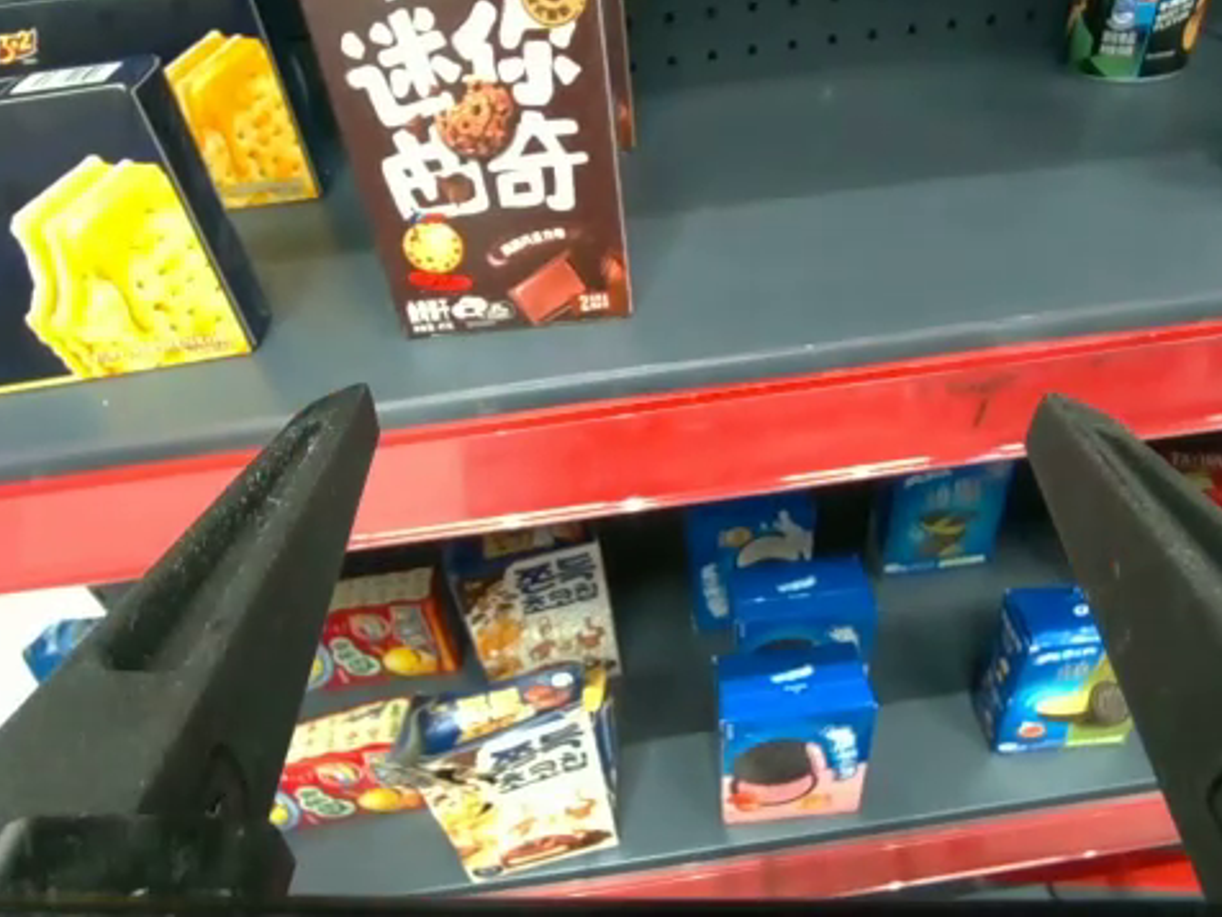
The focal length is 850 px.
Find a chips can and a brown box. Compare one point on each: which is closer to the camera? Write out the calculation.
Chips can: pixel (1135, 29), depth ~ 44.4 cm
Brown box: pixel (463, 70), depth ~ 25.8 cm
Comparison: 25.8 < 44.4
Closer to the camera: brown box
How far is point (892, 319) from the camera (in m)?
0.312
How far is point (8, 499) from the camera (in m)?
0.285
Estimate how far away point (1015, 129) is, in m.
0.430
